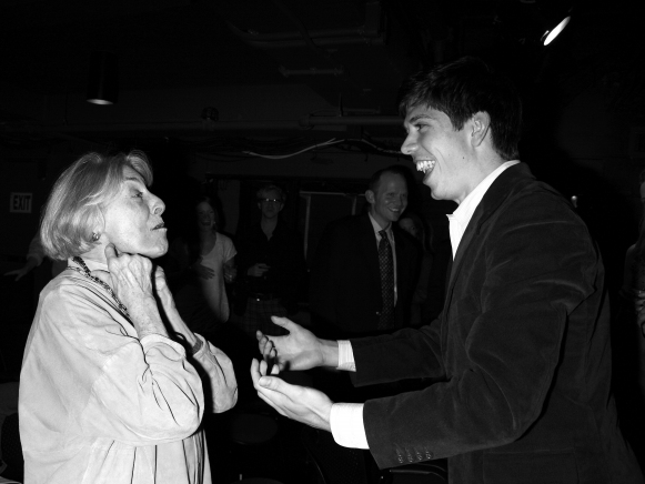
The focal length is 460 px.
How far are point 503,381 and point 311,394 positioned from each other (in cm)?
42

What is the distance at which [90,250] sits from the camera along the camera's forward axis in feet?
4.50

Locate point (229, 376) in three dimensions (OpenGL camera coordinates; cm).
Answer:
(-30, -44, -149)

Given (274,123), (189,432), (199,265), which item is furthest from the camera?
(274,123)

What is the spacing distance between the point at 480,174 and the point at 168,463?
3.84 feet

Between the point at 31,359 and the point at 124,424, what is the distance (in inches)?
13.1

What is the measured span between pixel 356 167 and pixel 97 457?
526cm

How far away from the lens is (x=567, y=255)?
94cm

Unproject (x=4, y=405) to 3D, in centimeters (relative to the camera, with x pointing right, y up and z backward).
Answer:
(-168, -86, -242)

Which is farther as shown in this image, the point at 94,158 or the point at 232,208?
the point at 232,208

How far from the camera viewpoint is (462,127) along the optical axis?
1.34 metres

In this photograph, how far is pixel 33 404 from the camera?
1159 mm

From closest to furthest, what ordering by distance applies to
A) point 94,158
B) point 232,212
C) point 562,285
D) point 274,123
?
1. point 562,285
2. point 94,158
3. point 274,123
4. point 232,212

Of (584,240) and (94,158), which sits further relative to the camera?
(94,158)

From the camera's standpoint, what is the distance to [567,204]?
1.05 metres

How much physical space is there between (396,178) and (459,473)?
257 cm

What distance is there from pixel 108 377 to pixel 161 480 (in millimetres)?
360

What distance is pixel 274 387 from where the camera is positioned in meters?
1.07

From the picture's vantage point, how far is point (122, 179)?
1.42 metres

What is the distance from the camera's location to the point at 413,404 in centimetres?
96

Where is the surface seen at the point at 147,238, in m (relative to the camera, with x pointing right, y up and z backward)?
(-0.55, 0.01, -1.43)

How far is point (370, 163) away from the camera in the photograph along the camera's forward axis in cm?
599
